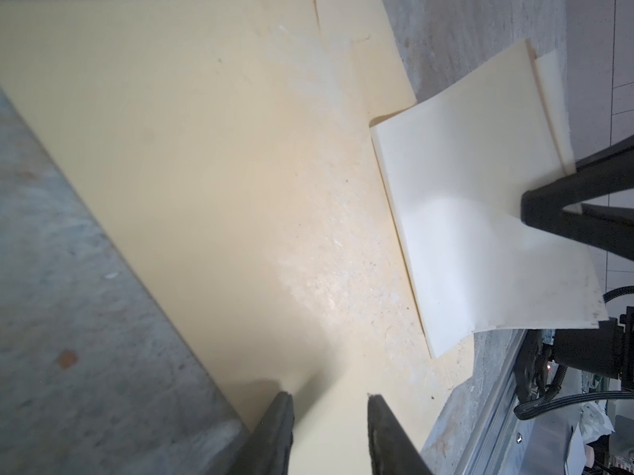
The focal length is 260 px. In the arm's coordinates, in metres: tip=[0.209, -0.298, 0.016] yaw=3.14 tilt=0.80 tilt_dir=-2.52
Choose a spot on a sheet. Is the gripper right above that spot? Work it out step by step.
Sheet: at (466, 151)
Where the gripper would land: (306, 391)
Error right in the picture ~ 0.075 m
Error up in the picture ~ 0.095 m
Picture right, in the arm's axes = (cos(yaw), sin(yaw)) = (cos(3.14), sin(3.14)) = (-1.000, 0.002)
Picture up, in the arm's axes = (-sin(yaw), cos(yaw)) = (-0.002, -1.000)
Move = error right * picture right + error up * picture up = 0.075 * (-1.000, 0.002) + 0.095 * (-0.002, -1.000) = (-0.075, -0.095) m
Goal = tip + move = (0.209, -0.298) + (-0.075, -0.095) = (0.134, -0.393) m
Length of the move = sqrt((-0.075)**2 + (-0.095)**2) = 0.121 m
Lined up (within 0.02 m)? 0.121 >= 0.02, so no
